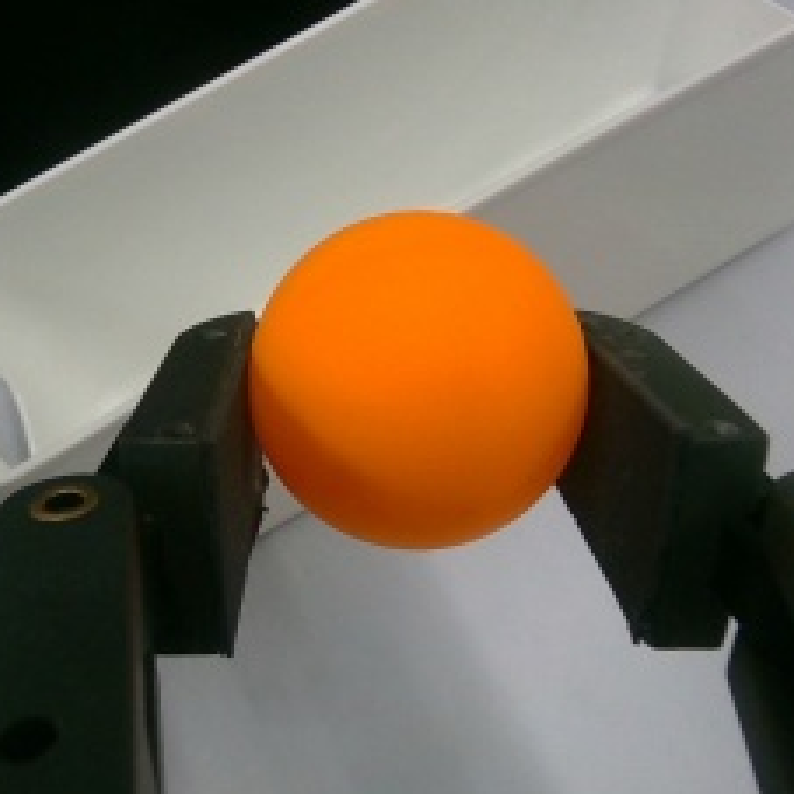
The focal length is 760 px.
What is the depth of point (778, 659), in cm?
6.9
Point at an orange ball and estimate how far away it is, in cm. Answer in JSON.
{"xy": [417, 379], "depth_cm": 8.5}
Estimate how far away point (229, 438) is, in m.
0.082
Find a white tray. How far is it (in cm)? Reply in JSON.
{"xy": [141, 278], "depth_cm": 26.5}
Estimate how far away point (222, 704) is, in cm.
22.9
